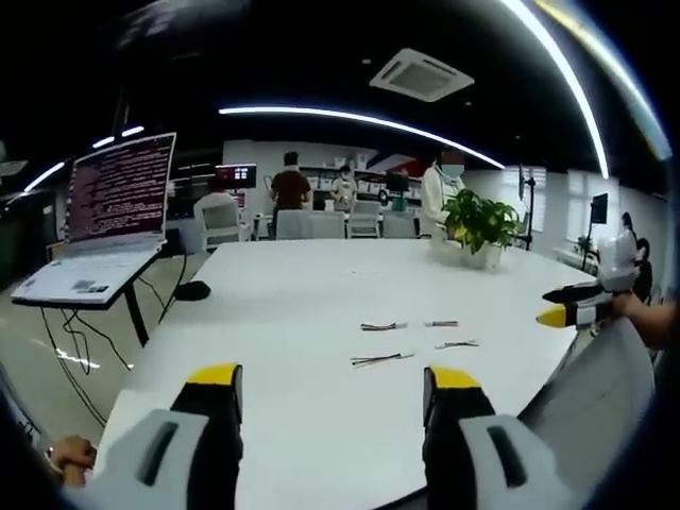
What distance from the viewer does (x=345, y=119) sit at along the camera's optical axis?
4517 millimetres

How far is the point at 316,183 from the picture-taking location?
538.5 centimetres

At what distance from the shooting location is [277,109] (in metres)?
3.333

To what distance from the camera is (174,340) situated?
30.4 cm

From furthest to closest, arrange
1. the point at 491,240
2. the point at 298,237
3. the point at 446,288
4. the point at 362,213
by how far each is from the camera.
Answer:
the point at 362,213 → the point at 298,237 → the point at 491,240 → the point at 446,288

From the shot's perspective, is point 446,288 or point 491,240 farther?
point 491,240

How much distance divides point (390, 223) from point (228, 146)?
458.4cm

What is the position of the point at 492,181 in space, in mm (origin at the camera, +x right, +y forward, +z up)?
(4299, 4777, 2292)

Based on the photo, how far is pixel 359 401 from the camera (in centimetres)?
23.9

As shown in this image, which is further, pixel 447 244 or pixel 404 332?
pixel 447 244

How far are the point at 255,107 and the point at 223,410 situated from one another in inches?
178.43

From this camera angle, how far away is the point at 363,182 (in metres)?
5.635

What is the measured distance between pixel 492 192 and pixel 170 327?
6.745m

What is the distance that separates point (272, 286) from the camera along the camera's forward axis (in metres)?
0.580

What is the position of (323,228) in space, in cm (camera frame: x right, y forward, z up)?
(-9.0, 148.1, 23.4)

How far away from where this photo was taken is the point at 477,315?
448 mm

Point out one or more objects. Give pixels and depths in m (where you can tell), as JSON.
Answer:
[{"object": "black mouse", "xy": [192, 289], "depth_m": 0.463}, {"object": "white table", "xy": [287, 319], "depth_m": 0.424}, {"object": "laptop", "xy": [101, 218]}]

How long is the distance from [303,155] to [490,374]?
5.890 metres
